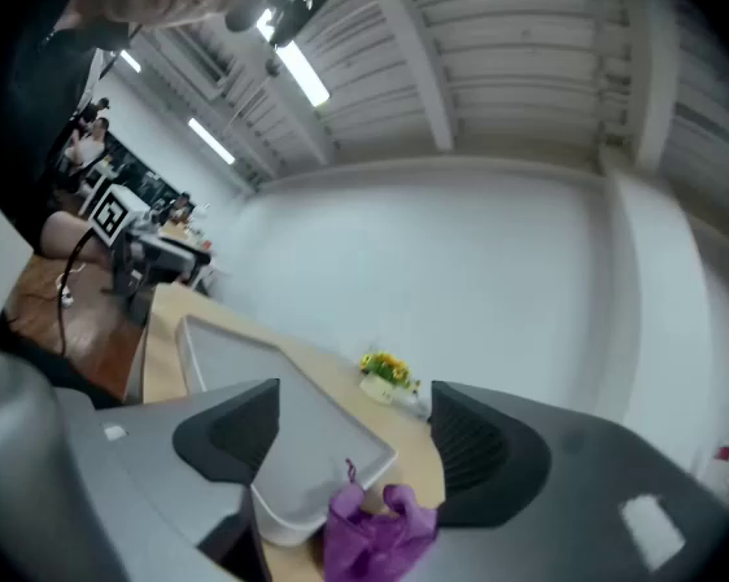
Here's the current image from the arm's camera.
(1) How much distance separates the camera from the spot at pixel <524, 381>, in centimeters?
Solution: Approximately 70.1 centimeters.
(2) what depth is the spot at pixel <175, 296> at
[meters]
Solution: The spot at pixel <175, 296> sits about 0.368 meters away.
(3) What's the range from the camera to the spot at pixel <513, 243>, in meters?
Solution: Roughly 0.985 meters from the viewpoint.
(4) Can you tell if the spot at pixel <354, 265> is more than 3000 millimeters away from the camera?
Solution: Nope
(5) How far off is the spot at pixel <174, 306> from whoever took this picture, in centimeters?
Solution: 32.0 centimeters from the camera.
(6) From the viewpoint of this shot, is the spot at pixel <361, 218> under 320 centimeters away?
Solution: Yep
